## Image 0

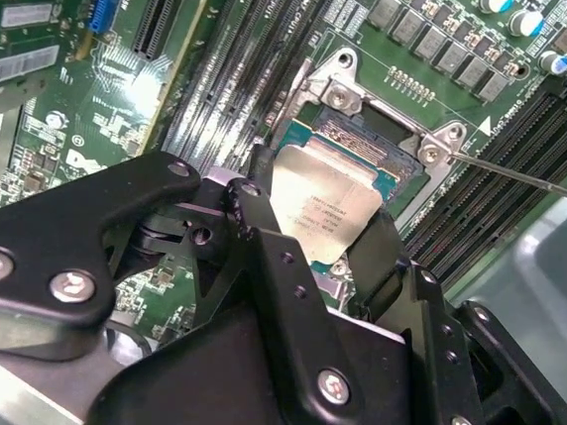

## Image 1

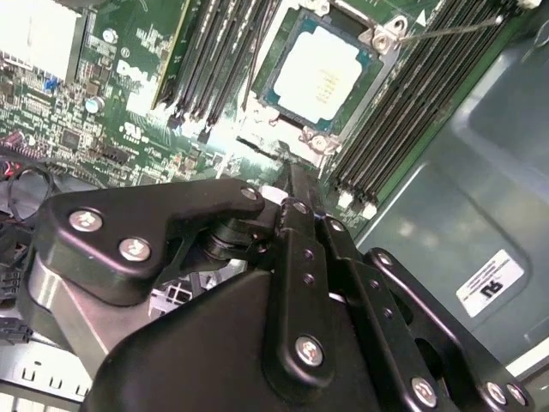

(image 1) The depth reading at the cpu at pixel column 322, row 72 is 203 millimeters.
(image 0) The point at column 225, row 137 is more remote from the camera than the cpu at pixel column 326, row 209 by 25 millimeters.
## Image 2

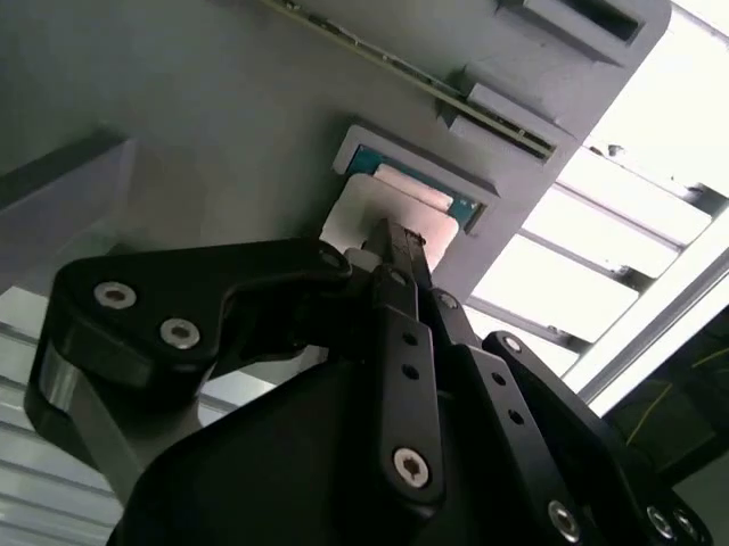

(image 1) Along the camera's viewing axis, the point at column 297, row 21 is 194 millimeters out.
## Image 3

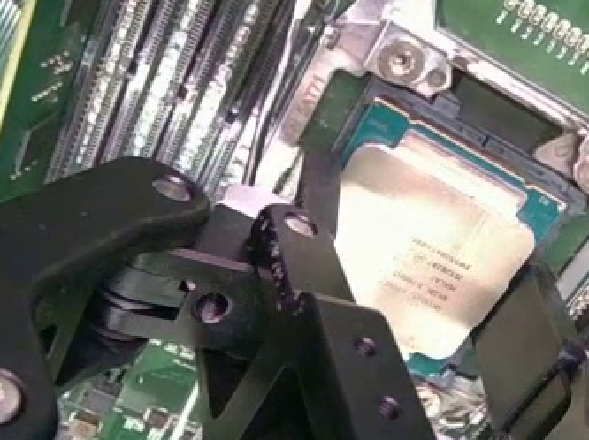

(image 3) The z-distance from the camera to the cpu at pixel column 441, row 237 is 140 millimeters.
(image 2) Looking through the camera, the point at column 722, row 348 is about 1201 millimeters away.
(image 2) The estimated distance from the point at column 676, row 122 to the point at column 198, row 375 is 175 millimeters.
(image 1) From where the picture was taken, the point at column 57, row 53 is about 201 millimeters away.
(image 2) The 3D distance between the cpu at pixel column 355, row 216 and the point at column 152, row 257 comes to 84 millimeters.
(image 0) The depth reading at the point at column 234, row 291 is 91 millimeters.
